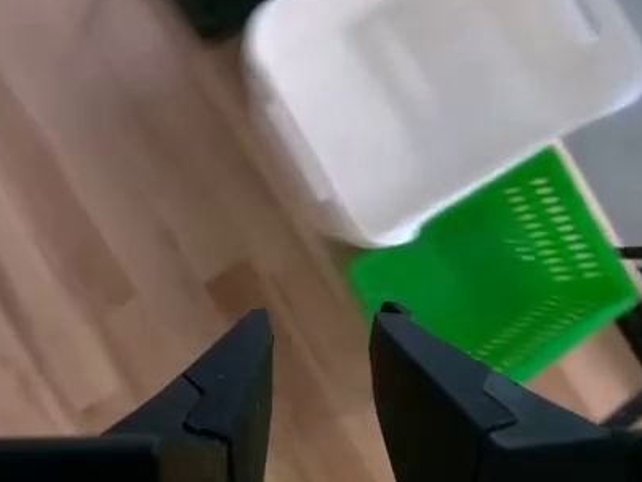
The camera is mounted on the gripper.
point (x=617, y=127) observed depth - 151.3 cm
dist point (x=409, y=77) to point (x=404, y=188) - 7.7 cm
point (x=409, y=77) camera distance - 36.4 cm
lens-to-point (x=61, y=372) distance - 35.5 cm
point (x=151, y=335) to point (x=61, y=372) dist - 6.7 cm
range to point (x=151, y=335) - 37.3 cm
